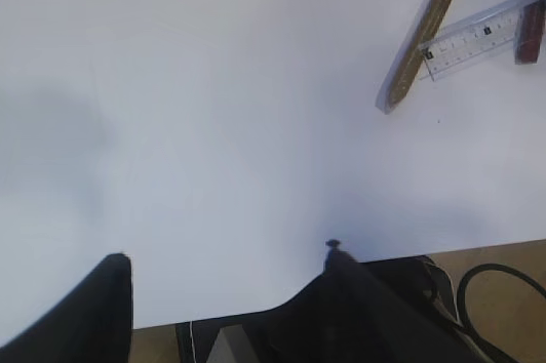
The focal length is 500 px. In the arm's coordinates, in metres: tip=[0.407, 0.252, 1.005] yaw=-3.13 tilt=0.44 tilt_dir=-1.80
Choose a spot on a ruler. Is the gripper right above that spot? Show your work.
Ruler: pixel (485, 34)
Going straight down, the gripper lands at: (182, 219)
Error right in the picture ≈ 0.230 m
Error up in the picture ≈ 0.143 m
Picture right, in the arm's axes = (cos(yaw), sin(yaw)) = (cos(-3.13), sin(-3.13)) = (-1.000, -0.012)
Picture up, in the arm's axes = (-sin(yaw), cos(yaw)) = (0.012, -1.000)
Move = error right * picture right + error up * picture up = 0.230 * (-1.000, -0.012) + 0.143 * (0.012, -1.000) = (-0.228, -0.146) m
Target = tip + move = (0.407, 0.252) + (-0.228, -0.146) = (0.179, 0.106) m
Length of the move = sqrt((-0.228)^2 + (-0.146)^2) = 0.271 m
Lined up (within 0.02 m)? 0.271 >= 0.02, so no
